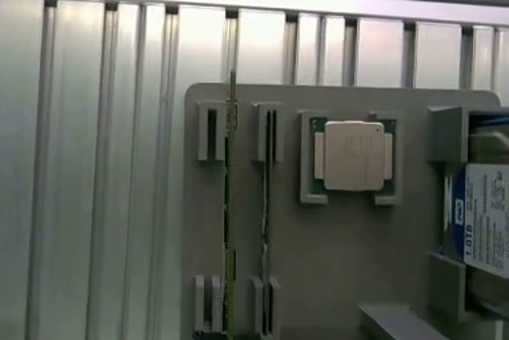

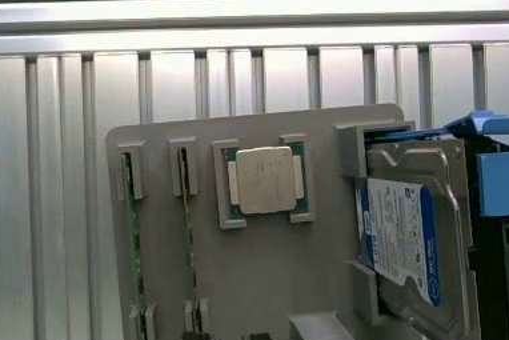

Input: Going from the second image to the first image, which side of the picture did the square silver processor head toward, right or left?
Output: right
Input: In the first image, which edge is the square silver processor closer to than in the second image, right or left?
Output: right
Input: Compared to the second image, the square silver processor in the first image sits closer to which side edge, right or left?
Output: right
